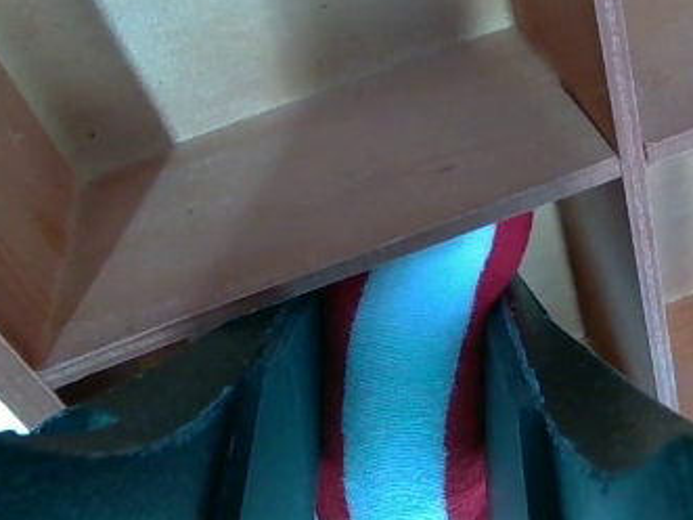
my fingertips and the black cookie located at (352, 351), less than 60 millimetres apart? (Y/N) Not in frame.
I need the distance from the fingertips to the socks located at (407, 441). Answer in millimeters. 39 millimetres.
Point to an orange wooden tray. (298, 168)
